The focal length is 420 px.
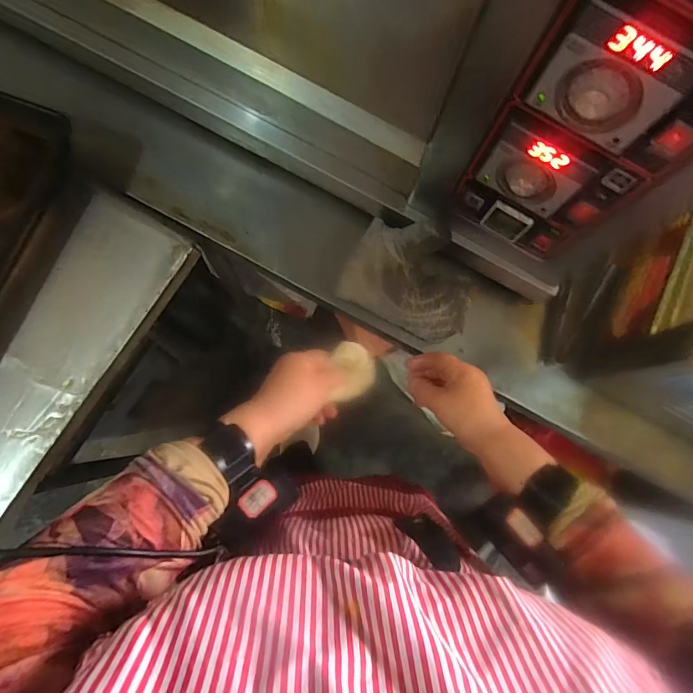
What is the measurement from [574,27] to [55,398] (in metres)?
0.646

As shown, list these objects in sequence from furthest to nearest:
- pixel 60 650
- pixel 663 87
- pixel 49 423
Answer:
pixel 49 423 → pixel 663 87 → pixel 60 650

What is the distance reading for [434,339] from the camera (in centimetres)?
58.6

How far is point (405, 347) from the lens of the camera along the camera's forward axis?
24.46 inches

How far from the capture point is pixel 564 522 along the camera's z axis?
1.090 feet

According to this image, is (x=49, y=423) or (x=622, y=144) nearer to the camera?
(x=622, y=144)

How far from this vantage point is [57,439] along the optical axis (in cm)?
52.5

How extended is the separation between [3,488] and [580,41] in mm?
720

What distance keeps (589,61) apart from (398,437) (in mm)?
1099

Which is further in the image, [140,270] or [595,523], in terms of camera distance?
[140,270]

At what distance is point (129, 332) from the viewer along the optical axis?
562mm

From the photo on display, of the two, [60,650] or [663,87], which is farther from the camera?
[663,87]

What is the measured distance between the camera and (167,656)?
185 mm

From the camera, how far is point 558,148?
0.367 m

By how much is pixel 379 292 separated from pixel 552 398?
31.1cm

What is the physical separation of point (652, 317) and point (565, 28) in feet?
1.296

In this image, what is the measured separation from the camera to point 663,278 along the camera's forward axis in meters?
0.551

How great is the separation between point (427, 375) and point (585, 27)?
0.332 metres

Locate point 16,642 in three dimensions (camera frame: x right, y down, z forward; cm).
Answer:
(-16.2, 14.6, 21.3)

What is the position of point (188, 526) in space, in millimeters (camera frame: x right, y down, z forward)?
(-118, 134, 317)

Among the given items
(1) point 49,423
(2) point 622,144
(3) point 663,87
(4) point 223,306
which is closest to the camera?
(3) point 663,87

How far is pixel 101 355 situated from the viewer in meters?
0.552

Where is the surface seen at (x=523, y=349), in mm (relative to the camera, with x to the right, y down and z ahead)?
(279, 4, 646)
